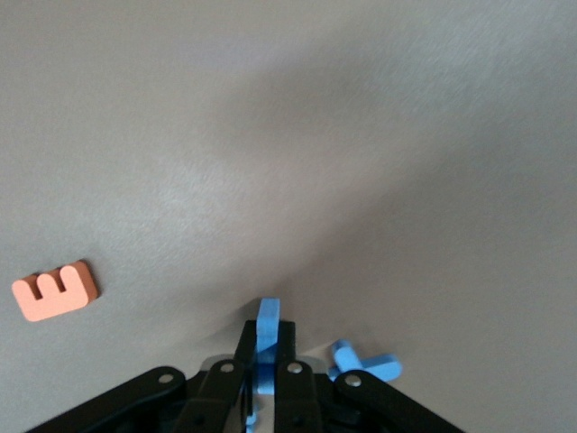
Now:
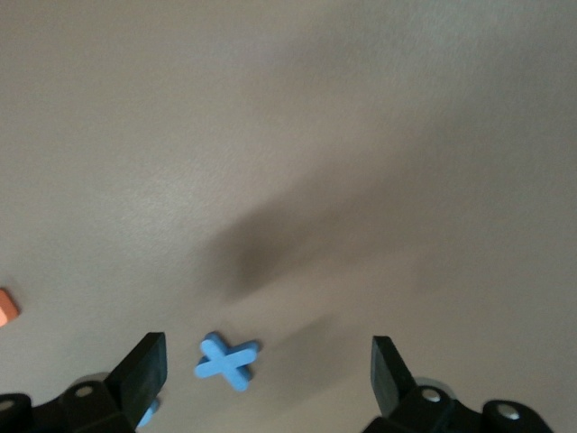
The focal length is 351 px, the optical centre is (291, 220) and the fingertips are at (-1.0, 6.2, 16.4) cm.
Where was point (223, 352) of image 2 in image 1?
[361, 363]
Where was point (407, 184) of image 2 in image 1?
out of view
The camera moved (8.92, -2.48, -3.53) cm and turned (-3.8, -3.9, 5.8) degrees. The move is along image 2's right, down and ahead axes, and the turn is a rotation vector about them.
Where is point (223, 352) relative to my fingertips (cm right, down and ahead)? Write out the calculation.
In image 1: (361, 363)
Lens distortion: small
Without the rotation = (361, 363) rotated by (3.8, 3.9, -5.8) degrees = (397, 330)
Parallax in x = 397 - 223 = 174 px
Pixels from centre = 397 - 291 = 106 px
Depth = (focal length * move right - pixels from centre * move ahead) / parallax = (351 * 8.92 - 106 * (-3.53)) / 174 = (3130.92 - (-374.18)) / 174 = 3505.1 / 174 = 20.1 cm
Right of the camera = (x - centre x) * depth / focal length = (223 - 291) * 20.1 / 351 = -3.9 cm
Down from the camera = (y - centre y) * depth / focal length = (352 - 220) * 20.1 / 351 = 7.6 cm
From the fingertips = (right, down, depth) - fingertips = (-3.9, 7.6, 20.1) - (-1.0, 6.2, 16.4) = (-2.9, 1.4, 3.7) cm
Between the fingers? no
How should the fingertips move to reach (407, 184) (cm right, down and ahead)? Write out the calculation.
In image 1: out of view, so can't triangulate
Depth ≈ 17.6 cm
Right of the camera = (x - centre x) * depth / focal length = (407 - 291) * 17.6 / 351 = 5.8 cm
Down from the camera = (y - centre y) * depth / focal length = (184 - 220) * 17.6 / 351 = -1.8 cm
From the fingertips = (right, down, depth) - fingertips = (5.8, -1.8, 17.6) - (-1.0, 6.2, 16.4) = (6.8, -8.0, 1.2) cm
Between the fingers? no
